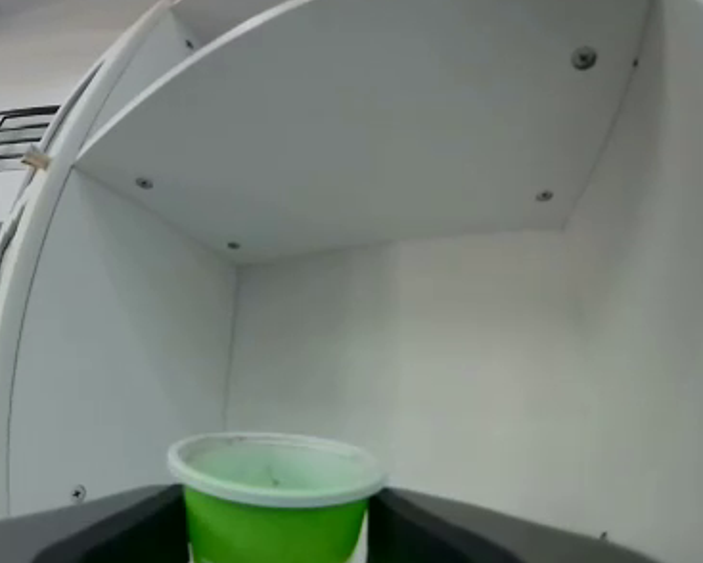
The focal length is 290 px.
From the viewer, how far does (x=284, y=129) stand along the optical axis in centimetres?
18.7

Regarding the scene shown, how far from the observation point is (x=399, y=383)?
0.903 ft

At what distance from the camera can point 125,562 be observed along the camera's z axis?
0.032m

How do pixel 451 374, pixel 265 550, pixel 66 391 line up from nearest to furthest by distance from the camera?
pixel 265 550
pixel 66 391
pixel 451 374

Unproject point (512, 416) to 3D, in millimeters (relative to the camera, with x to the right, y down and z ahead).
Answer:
(151, 114, 238)

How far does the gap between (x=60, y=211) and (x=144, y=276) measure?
3.84 inches

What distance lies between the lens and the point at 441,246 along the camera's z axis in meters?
0.314

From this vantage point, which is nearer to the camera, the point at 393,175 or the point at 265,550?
the point at 265,550

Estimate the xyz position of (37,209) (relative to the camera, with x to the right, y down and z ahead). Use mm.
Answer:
(-229, -70, 141)

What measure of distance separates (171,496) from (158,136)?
8.72 inches

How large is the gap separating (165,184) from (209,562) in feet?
0.873

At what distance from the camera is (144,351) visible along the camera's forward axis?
218 mm

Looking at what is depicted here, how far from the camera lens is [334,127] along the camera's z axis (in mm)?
190

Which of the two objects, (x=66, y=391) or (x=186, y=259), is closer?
(x=66, y=391)

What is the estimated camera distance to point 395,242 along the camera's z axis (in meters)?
0.329

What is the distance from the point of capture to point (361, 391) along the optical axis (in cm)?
28.1

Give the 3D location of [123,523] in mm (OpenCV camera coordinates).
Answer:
(-50, 55, 38)

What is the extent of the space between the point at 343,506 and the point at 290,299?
11.33 inches

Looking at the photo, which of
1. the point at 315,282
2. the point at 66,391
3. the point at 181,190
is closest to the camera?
the point at 66,391

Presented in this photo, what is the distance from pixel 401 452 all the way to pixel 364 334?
0.124m

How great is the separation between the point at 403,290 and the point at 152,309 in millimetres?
255

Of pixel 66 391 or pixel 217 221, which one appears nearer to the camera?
pixel 66 391

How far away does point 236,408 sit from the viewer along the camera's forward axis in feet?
1.011
